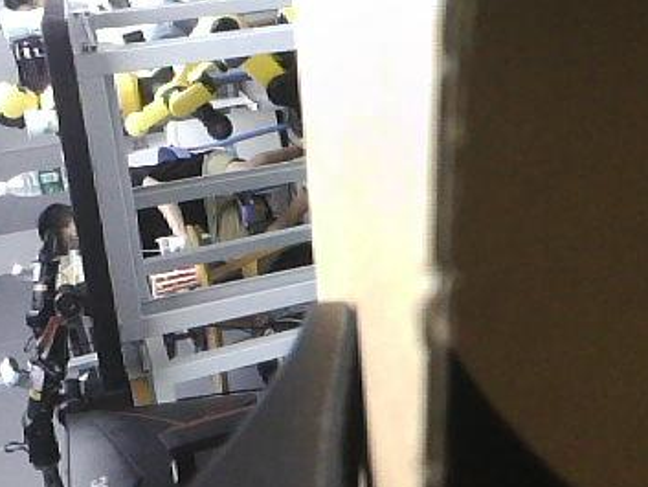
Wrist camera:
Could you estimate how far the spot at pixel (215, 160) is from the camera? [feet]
13.8 ft
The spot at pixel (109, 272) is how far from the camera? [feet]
7.7 ft
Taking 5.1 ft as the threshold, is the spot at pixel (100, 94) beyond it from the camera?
yes
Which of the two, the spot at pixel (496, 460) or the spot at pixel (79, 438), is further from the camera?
the spot at pixel (79, 438)
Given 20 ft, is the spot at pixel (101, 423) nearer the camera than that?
yes
